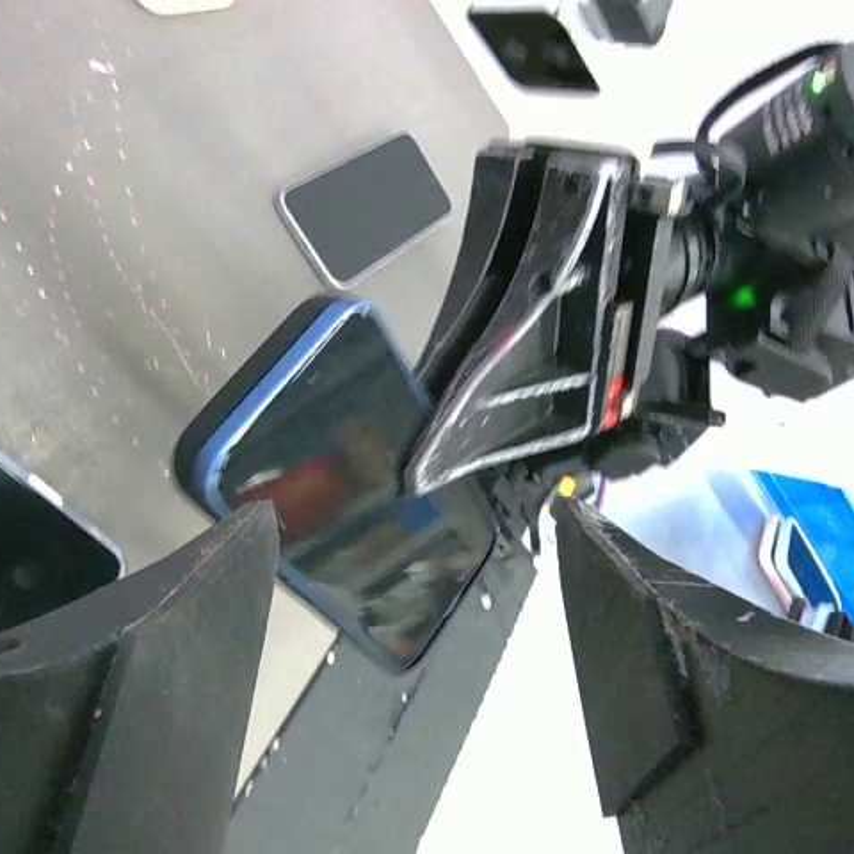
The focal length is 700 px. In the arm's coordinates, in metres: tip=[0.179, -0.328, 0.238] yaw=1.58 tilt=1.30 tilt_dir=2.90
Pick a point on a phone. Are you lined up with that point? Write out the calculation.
Phone: pixel (354, 214)
Spot straight below the gripper: (89, 593)
Error right in the image: about 0.130 m
Error up in the image: about 0.254 m
Image right, in the arm's axes = (cos(yaw), sin(yaw)) = (cos(1.58), sin(1.58)) = (-0.009, 1.000)
Image up, in the arm's axes = (-sin(yaw), cos(yaw)) = (-1.000, -0.009)
Move = error right * image right + error up * image up = 0.130 * (-0.009, 1.000) + 0.254 * (-1.000, -0.009) = (-0.255, 0.128) m
New position = tip + move = (0.179, -0.328) + (-0.255, 0.128) = (-0.076, -0.200) m
Length of the move = sqrt((-0.255)^2 + 0.128^2) = 0.285 m
Lined up (within 0.02 m)? 0.285 >= 0.02, so no
